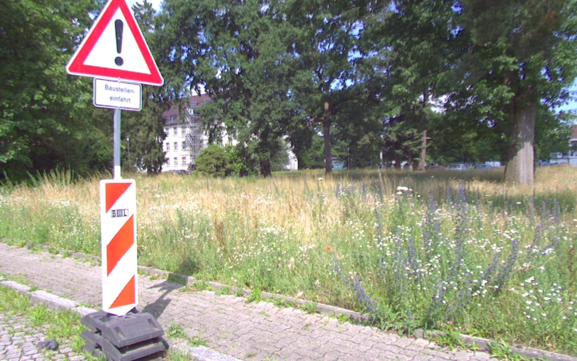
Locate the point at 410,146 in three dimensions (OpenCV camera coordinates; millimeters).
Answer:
(16873, -4644, 64145)

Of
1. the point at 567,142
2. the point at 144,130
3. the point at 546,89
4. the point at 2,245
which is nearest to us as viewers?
the point at 2,245

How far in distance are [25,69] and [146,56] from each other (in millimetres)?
19110

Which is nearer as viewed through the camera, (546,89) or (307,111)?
(546,89)

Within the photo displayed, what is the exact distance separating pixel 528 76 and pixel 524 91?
0.73 metres

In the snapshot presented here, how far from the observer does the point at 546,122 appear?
2422 cm

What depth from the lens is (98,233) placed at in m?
7.21

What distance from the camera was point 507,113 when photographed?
24.9 meters

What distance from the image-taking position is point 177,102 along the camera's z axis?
50.2 meters

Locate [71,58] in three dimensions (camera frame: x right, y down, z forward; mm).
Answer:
(-1684, -915, 3349)

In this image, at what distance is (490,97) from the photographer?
22.3 m

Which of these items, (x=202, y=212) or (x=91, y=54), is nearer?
(x=91, y=54)

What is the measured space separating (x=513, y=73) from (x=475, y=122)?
2.96 m

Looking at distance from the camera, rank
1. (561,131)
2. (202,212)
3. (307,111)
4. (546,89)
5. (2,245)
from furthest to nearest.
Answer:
(307,111), (561,131), (546,89), (2,245), (202,212)

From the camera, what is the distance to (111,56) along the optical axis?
358 centimetres

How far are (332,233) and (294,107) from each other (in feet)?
97.7

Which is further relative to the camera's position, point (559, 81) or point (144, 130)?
point (144, 130)

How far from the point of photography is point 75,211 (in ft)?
27.5

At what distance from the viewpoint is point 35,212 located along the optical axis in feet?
29.9

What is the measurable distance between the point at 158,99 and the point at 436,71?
116ft

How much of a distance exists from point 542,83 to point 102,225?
21943 mm

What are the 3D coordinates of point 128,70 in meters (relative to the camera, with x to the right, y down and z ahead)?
(-1.35, -0.91, 3.68)

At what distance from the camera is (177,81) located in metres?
50.0
